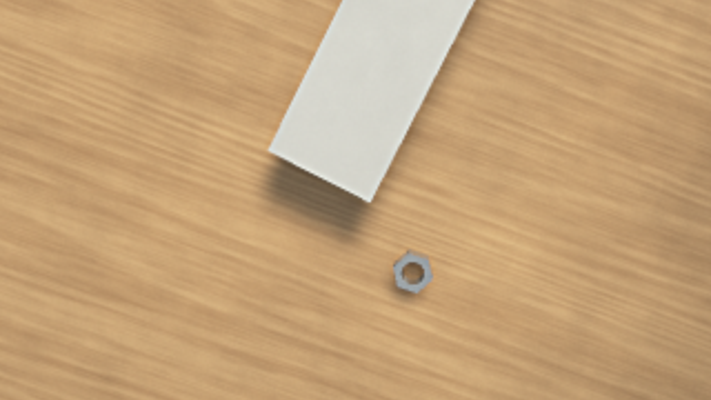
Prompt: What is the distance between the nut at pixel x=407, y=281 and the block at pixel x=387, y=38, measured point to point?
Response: ~13.3 centimeters

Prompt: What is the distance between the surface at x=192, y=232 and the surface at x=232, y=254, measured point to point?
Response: ~2.5 centimeters

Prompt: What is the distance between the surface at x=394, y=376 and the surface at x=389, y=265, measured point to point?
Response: ~6.4 centimeters

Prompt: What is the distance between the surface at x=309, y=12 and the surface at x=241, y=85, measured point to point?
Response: ~5.4 centimeters

